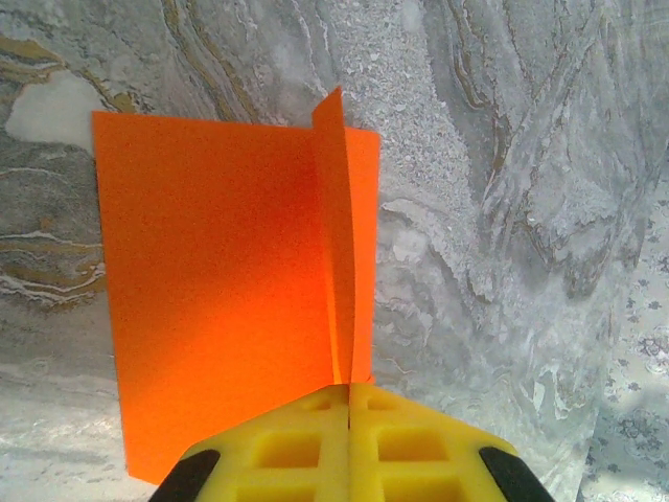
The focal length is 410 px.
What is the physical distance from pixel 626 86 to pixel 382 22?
31.1cm

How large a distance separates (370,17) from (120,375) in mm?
141

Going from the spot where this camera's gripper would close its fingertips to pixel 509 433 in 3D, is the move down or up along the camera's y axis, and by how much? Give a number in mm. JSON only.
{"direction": "down", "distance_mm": 102}

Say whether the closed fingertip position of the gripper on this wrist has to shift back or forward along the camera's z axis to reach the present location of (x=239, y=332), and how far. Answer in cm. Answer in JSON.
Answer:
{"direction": "forward", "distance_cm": 3.5}

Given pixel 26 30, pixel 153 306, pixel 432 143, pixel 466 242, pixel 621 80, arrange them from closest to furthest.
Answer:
pixel 26 30 < pixel 153 306 < pixel 432 143 < pixel 466 242 < pixel 621 80

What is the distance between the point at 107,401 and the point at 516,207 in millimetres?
230

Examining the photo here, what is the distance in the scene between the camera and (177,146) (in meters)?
0.106

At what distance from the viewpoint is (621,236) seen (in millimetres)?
423

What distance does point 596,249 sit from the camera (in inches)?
14.65

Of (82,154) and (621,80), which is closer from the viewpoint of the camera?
(82,154)

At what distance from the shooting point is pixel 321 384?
0.149m

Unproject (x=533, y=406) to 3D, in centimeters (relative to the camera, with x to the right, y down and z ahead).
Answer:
(15.9, 12.7, 33.3)

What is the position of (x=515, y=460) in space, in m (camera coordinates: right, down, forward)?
(0.026, 0.030, 0.059)

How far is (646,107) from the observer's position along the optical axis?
0.402 metres

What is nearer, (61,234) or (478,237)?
(61,234)

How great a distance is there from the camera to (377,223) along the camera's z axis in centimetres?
16.7

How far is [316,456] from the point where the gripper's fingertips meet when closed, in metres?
0.022

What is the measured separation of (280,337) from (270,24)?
0.317 ft

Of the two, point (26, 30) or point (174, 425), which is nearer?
point (26, 30)

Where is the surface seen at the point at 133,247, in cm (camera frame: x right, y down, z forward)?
(-5.3, -0.1, 10.4)

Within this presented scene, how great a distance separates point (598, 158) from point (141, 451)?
0.371 meters

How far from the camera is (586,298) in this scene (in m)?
0.378

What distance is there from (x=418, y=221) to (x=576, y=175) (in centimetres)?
19.1

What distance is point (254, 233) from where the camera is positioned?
0.404 feet

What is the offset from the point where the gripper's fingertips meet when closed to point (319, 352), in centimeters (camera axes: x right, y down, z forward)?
(-0.9, 0.1, 5.3)

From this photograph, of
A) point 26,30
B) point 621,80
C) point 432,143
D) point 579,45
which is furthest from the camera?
point 621,80

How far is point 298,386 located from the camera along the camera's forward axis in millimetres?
145
